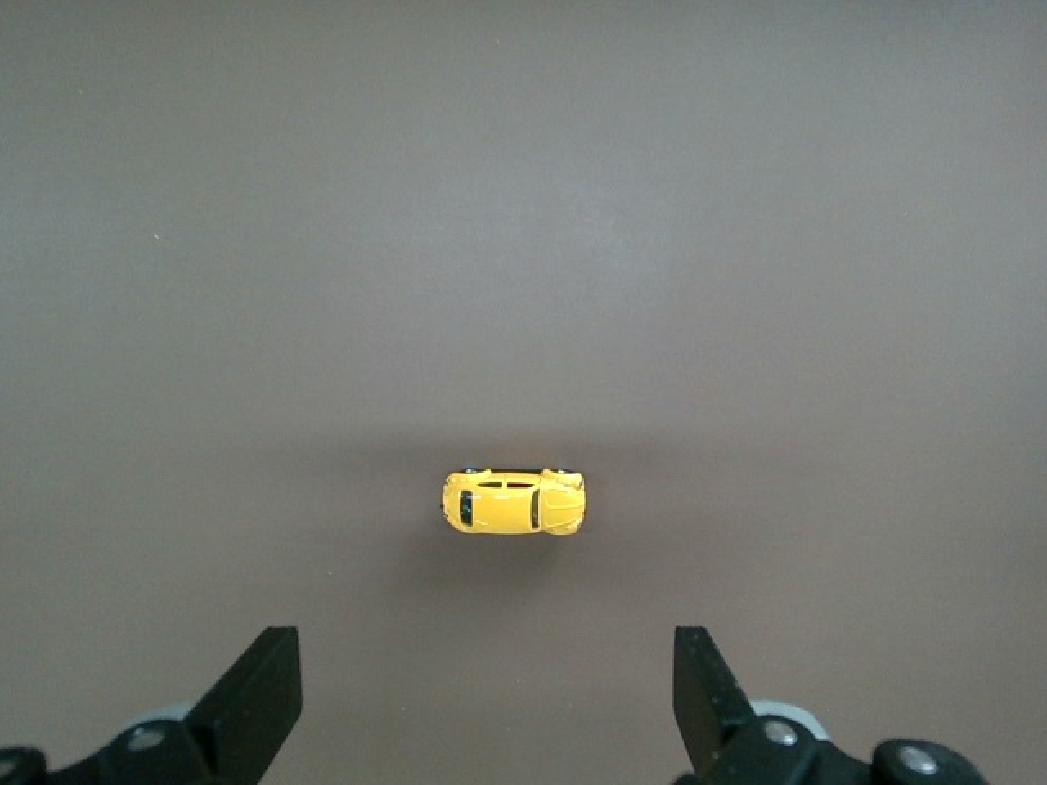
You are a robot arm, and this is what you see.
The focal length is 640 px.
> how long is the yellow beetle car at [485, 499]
Estimated 0.105 meters.
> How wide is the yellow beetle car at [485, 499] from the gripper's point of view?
Approximately 0.047 meters.
